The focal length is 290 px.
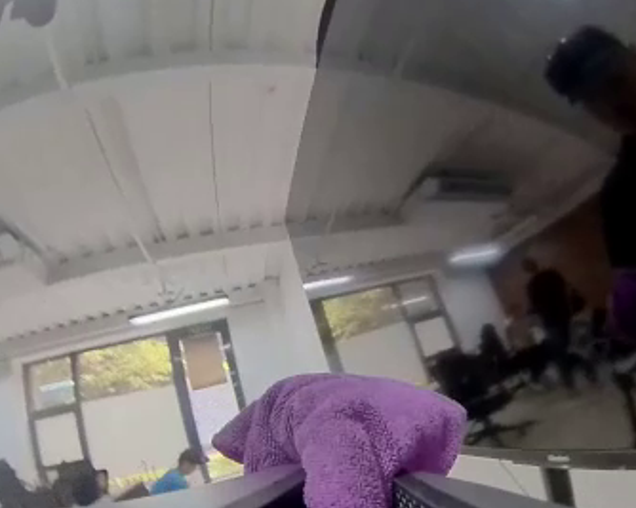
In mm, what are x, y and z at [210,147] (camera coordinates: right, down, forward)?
(-749, -754, 2001)

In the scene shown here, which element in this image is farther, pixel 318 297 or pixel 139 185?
pixel 139 185

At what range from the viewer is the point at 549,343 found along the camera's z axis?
0.18 meters

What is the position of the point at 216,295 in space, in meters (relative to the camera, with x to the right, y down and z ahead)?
(-1.306, 0.502, 3.613)

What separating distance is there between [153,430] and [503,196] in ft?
14.52

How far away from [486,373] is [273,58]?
1864 millimetres

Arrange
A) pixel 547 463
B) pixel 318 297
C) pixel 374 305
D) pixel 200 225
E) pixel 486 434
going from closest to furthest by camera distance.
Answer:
1. pixel 547 463
2. pixel 486 434
3. pixel 374 305
4. pixel 318 297
5. pixel 200 225

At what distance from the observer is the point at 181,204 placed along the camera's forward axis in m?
2.36

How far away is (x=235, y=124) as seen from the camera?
75.17 inches

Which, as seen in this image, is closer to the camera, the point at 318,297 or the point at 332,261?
the point at 332,261

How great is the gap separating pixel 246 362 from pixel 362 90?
3949mm

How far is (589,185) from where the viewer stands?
14.6 centimetres

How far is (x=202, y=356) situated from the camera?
3813mm

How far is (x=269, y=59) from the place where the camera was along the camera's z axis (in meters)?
1.56

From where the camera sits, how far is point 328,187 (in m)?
0.58

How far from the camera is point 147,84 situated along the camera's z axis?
146.8 cm

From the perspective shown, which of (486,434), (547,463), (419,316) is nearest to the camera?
(547,463)

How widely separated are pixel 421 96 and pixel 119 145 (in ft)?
6.74

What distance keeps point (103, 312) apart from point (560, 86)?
13.825 feet

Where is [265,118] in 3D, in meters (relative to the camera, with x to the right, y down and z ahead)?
(-0.359, -0.915, 1.942)

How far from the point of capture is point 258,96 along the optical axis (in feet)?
5.80

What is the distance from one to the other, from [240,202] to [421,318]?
8.053 feet

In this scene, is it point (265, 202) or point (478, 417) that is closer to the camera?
point (478, 417)
